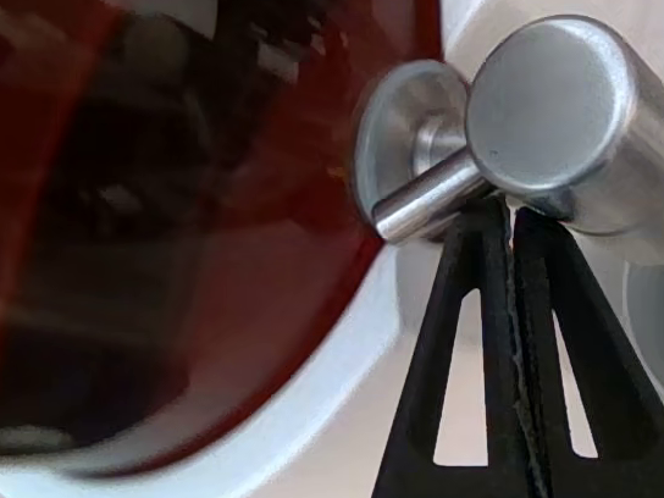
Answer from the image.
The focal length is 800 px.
what is distance between the spot at <365, 154> and the steel dispenser tap near <592, 131>
About 5.6 cm, straight-line.
Please report the distance between the lens and the spot at <121, 440>.
I'd estimate 17.3 cm.
The steel dispenser tap near <592, 131> is how far from the camera?
About 9.2 cm from the camera.
